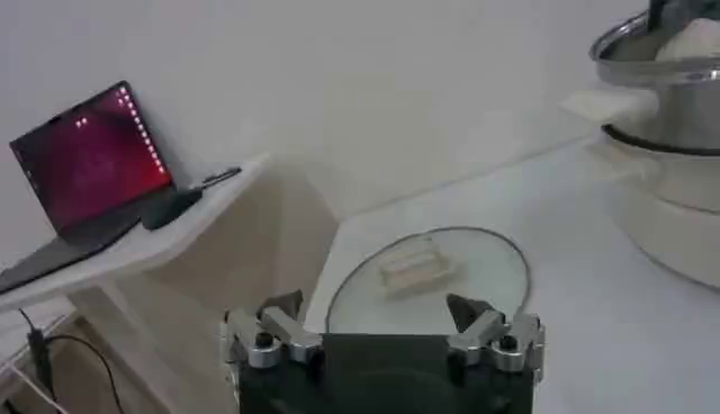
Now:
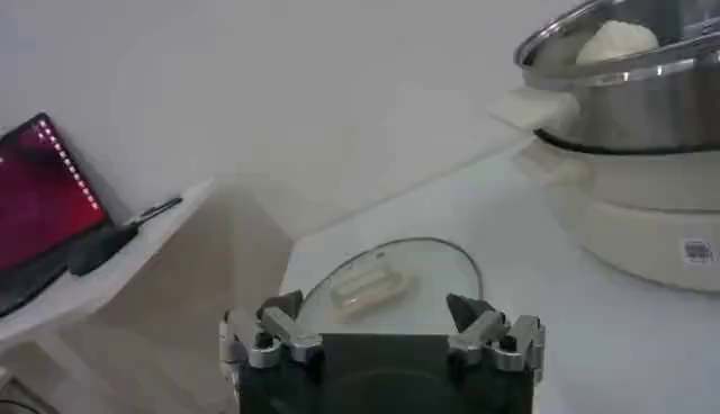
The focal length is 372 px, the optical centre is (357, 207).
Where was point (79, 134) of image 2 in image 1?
[153, 102]
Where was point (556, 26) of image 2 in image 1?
[638, 22]
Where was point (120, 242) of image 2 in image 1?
[185, 204]
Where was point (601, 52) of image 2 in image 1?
[685, 49]
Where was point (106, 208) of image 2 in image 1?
[171, 172]
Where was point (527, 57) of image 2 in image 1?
[603, 52]
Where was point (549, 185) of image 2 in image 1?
[615, 181]
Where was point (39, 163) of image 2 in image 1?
[117, 126]
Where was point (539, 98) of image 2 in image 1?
[615, 94]
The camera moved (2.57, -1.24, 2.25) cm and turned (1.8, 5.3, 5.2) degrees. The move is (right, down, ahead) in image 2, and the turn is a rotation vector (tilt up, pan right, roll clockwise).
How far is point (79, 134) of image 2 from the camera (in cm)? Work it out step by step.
In image 1: (153, 102)
Lens distortion: small
Without the rotation = (153, 102) rotated by (-1.8, -5.3, -5.2) degrees = (99, 130)
Parallax in x = 99 - 79 = 20 px
Pixels from centre = 99 - 357 = -258 px
Depth = (focal length * move right - pixels from centre * move ahead) / parallax = (372 * 2.57 - (-258) * 2.25) / 20 = (956.04 - (-580.5)) / 20 = 1536.54 / 20 = 76.8 cm
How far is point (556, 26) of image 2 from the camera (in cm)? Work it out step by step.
In image 1: (638, 22)
Lens distortion: small
Without the rotation = (638, 22) rotated by (-1.8, -5.3, -5.2) degrees = (568, 25)
Parallax in x = 568 - 556 = 12 px
Pixels from centre = 568 - 357 = 211 px
Depth = (focal length * move right - pixels from centre * move ahead) / parallax = (372 * 2.57 - 211 * 2.25) / 12 = (956.04 - 474.75) / 12 = 481.29 / 12 = 40.1 cm
